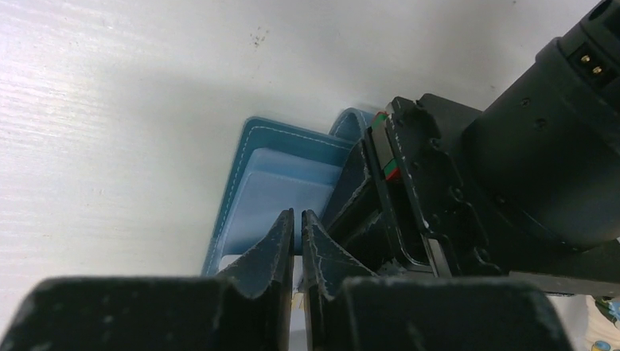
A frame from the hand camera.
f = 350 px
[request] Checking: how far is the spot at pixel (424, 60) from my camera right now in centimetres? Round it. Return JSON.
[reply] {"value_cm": 17}
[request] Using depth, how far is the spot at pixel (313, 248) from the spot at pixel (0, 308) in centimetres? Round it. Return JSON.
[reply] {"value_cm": 13}
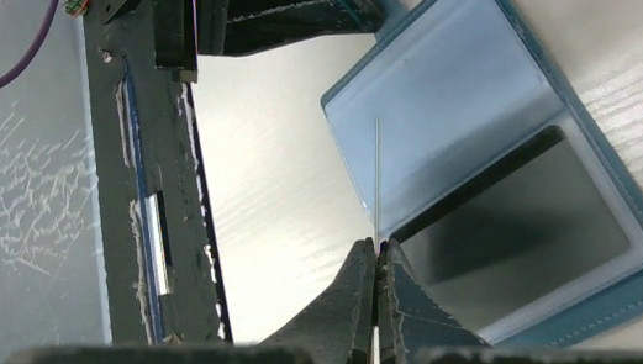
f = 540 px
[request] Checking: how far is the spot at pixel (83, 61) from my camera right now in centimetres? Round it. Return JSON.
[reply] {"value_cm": 48}
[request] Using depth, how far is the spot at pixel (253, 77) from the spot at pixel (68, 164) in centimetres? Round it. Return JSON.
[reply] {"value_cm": 22}
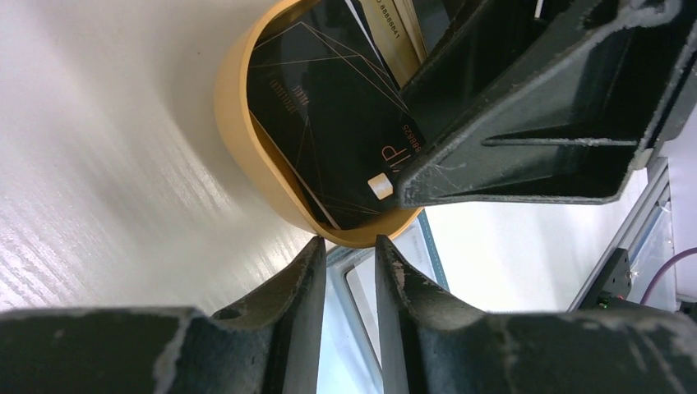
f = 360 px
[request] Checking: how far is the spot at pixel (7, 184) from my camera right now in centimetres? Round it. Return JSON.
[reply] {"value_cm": 11}
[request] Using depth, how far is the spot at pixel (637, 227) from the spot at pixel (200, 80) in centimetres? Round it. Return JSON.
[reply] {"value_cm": 56}
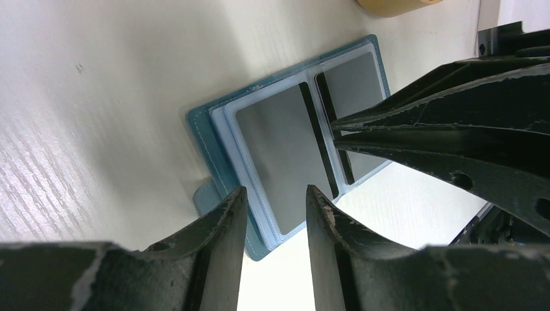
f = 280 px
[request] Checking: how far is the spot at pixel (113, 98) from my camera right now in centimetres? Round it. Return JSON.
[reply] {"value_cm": 13}
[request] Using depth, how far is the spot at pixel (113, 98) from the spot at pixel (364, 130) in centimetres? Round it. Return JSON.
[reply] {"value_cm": 13}
